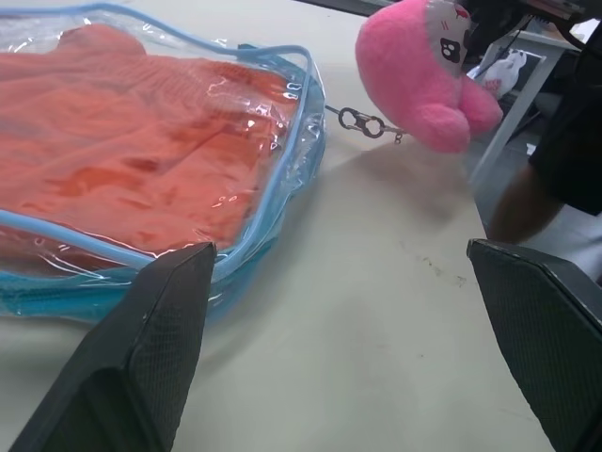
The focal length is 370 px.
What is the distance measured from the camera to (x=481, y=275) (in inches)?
3.69

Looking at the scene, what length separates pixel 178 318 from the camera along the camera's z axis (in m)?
0.072

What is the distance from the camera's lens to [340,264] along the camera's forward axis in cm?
15.8

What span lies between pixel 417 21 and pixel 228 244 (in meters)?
0.162

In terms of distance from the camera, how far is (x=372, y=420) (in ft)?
0.361

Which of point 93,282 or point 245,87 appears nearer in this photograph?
point 93,282

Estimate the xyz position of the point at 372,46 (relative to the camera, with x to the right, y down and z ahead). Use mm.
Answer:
(40, -102, 208)

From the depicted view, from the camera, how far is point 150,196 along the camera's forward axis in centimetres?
14.7

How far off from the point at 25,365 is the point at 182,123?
0.133m

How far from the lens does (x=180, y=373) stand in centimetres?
7.1

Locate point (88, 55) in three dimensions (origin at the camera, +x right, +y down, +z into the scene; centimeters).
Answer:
(-13.0, -10.5, 22.4)

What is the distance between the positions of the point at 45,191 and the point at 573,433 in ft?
0.526

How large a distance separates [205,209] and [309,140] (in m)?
0.088

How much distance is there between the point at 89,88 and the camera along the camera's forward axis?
7.73 inches

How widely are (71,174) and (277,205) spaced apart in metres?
0.083

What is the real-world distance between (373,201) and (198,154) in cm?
9.4

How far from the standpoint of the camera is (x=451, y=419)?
0.357ft

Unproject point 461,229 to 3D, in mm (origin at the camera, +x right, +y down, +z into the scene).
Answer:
(88, 1, 202)

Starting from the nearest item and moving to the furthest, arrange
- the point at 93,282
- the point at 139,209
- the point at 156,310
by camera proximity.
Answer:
the point at 156,310 → the point at 93,282 → the point at 139,209

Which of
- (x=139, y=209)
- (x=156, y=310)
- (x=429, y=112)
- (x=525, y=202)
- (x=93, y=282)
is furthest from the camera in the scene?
(x=525, y=202)

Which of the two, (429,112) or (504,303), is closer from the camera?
(504,303)

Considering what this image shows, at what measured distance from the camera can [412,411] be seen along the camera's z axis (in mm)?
113

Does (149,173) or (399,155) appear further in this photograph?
(399,155)
